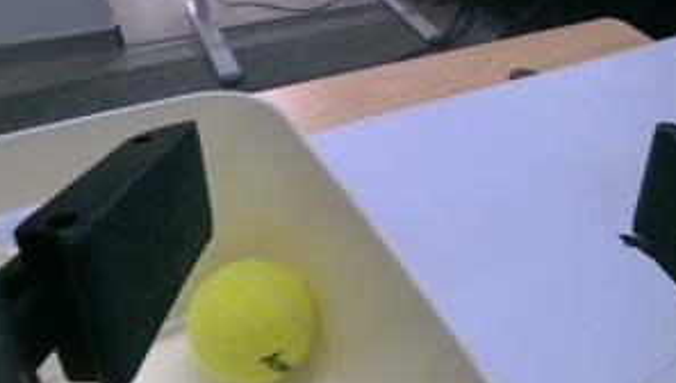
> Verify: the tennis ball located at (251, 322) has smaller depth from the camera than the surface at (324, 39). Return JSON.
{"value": true}
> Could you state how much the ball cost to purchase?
The price of the ball cannot be determined from the photo.
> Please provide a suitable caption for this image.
A robotic gripper is positioned above a tennis ball in a pale container.
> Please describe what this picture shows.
The picture shows a yellow tennis ball inside a cream-coloured container, viewed between two black gripper fingers, with a white surface and a wooden tabletop edge beyond it.
